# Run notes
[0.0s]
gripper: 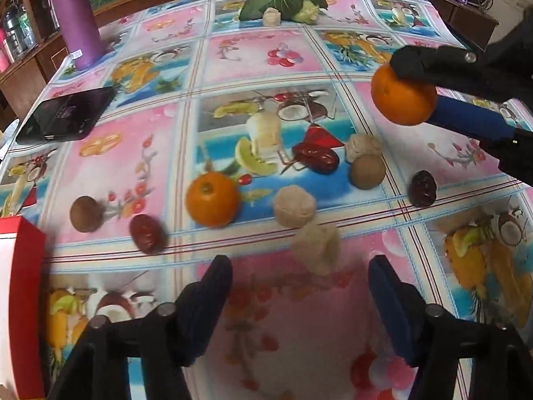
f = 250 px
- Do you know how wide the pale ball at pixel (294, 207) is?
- 2.4 centimetres wide.
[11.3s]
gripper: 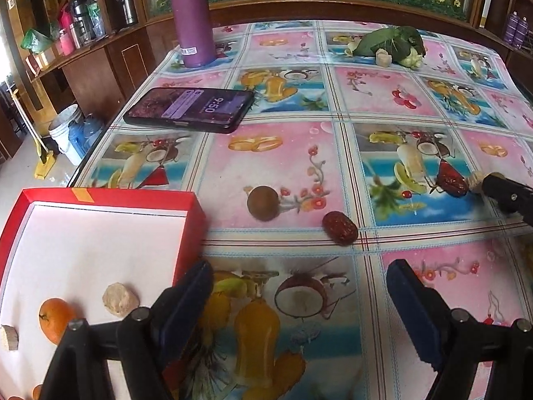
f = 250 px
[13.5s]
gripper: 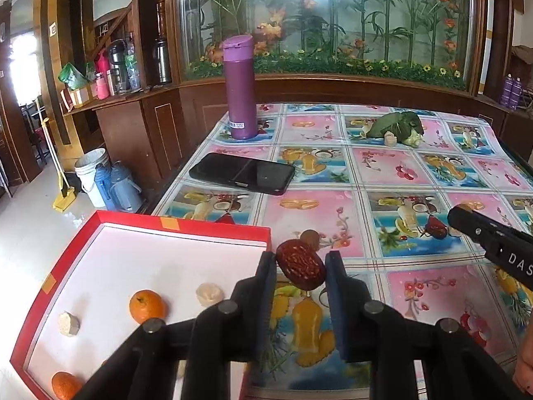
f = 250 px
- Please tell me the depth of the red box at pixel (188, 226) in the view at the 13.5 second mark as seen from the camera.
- About 26.8 centimetres.
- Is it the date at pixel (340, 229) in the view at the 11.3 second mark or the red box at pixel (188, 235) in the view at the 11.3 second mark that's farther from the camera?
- the date
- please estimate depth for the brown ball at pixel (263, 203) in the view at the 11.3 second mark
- Depth: 18.0 centimetres.
